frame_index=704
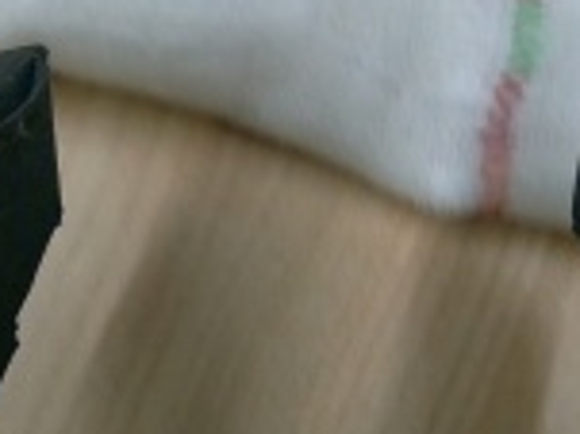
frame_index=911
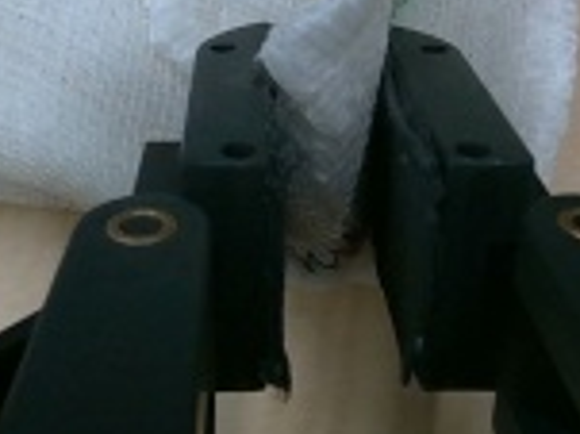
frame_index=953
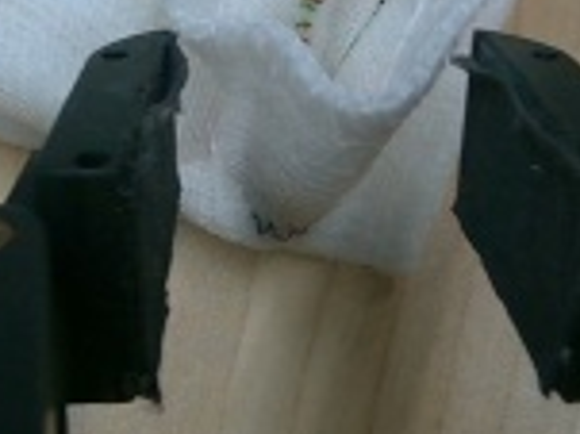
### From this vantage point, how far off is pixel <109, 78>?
Close to 3.6 in.

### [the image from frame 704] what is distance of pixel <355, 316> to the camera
The depth is 4.7 in.

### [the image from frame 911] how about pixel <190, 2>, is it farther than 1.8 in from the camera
Yes.

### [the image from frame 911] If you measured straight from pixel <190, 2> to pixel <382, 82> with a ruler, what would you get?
About 1.2 in.

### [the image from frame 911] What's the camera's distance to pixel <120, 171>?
4.1 in from the camera.

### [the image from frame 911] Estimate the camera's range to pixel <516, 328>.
I'd say 3.1 in.

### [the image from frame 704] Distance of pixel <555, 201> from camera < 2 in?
No.

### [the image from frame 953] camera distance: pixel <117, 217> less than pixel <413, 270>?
Yes.

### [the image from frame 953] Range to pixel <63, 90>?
Looks like 4.7 in.

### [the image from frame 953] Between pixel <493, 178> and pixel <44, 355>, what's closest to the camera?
Pixel <44, 355> is in front.

